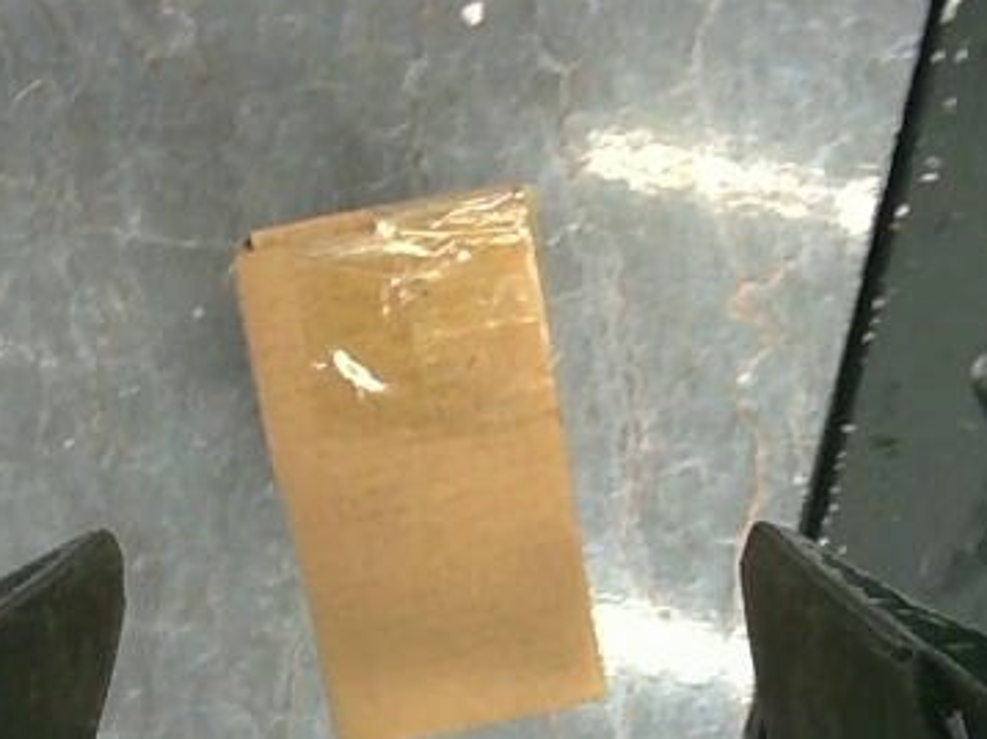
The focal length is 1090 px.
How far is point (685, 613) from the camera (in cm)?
38.0
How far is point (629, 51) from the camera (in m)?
0.364
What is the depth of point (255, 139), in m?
0.363
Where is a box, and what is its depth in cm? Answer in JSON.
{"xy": [392, 321], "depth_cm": 18.4}
